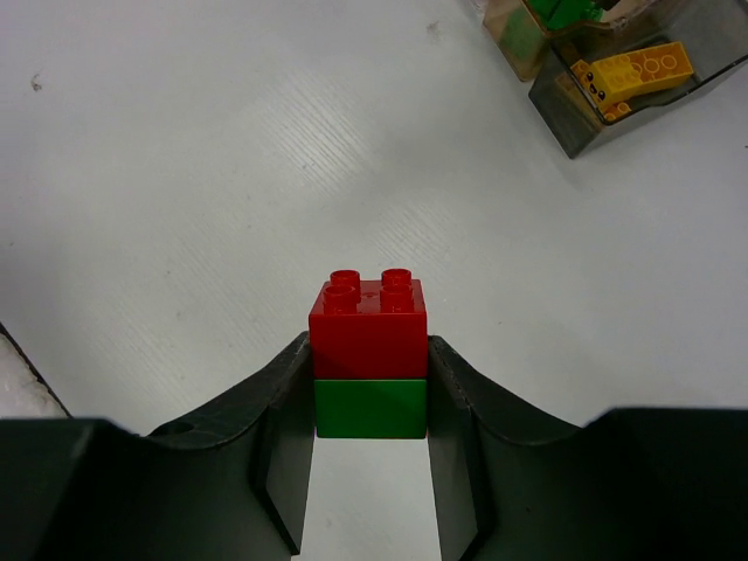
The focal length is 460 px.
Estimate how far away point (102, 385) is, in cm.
34.6
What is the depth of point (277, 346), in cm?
35.4
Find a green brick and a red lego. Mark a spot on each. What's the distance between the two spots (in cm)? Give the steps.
Green brick: at (354, 408), depth ≈ 12.8 cm
Red lego: at (367, 324), depth ≈ 12.2 cm
Gap in the image plane ≈ 2.4 cm
Depth gap = 12.8 − 12.2 = 0.6 cm
Distance = √(gap in the image plane² + depth gap²) = √(2.4² + 0.6²) = 2.5 cm
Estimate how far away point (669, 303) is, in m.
0.37
